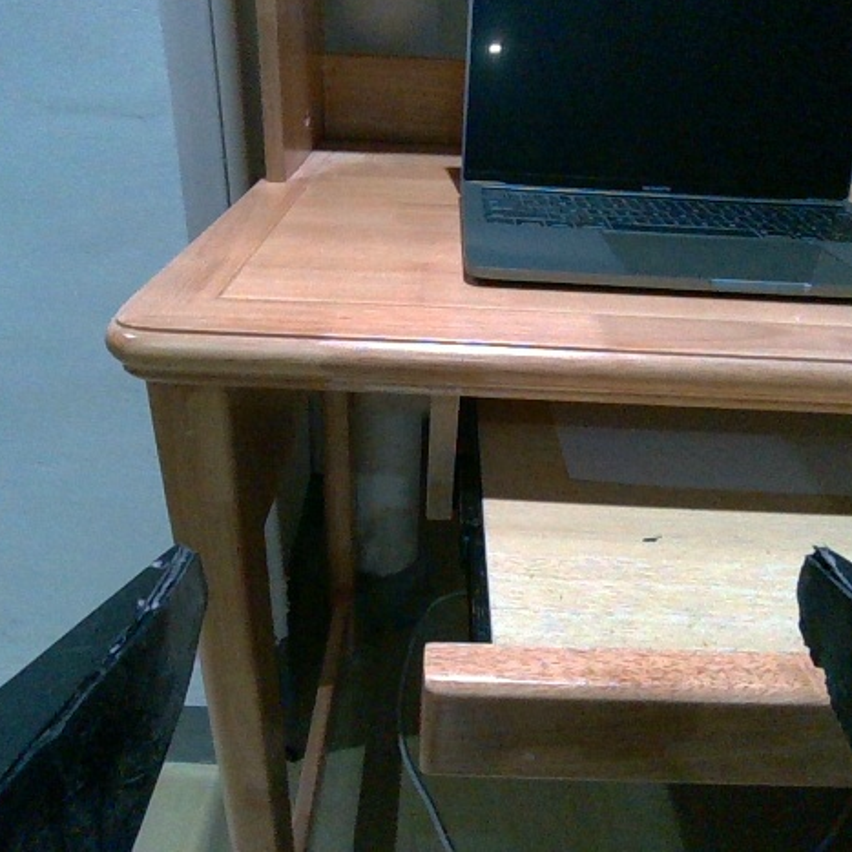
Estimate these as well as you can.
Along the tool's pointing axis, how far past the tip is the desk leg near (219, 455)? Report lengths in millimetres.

227

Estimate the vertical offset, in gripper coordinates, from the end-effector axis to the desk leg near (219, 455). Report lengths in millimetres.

down by 124

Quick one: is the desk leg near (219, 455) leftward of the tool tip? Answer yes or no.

Yes.

